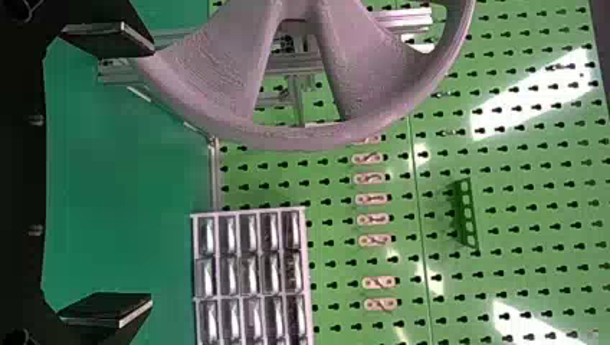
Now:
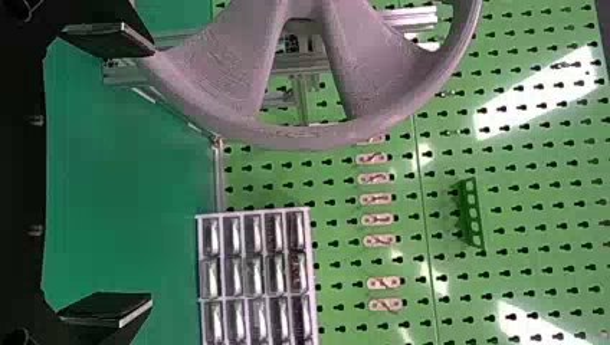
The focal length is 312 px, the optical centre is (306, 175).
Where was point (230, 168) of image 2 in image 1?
[226, 168]
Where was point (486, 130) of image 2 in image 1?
[482, 130]
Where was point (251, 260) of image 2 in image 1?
[246, 260]
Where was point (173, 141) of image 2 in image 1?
[168, 140]
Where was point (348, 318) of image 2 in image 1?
[343, 317]
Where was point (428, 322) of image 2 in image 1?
[422, 322]
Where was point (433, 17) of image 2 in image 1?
[429, 19]
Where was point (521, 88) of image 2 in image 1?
[516, 89]
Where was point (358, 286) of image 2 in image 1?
[353, 286]
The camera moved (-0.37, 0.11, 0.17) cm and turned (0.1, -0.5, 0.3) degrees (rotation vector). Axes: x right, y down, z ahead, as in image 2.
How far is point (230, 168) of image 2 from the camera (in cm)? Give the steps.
In image 1: (226, 168)
Lens distortion: small
Without the rotation = (226, 168) rotated by (-0.1, 0.5, -0.3) degrees = (229, 169)
Disparity in x = 229 - 230 = -1 px, too small to triangulate
Depth ≈ 79.2 cm
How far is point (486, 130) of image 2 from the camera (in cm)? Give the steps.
In image 1: (482, 130)
Lens distortion: small
Without the rotation = (482, 130) rotated by (-0.1, 0.5, -0.3) degrees = (485, 129)
Disparity in x = 485 - 486 = -1 px, too small to triangulate
Depth ≈ 77.3 cm
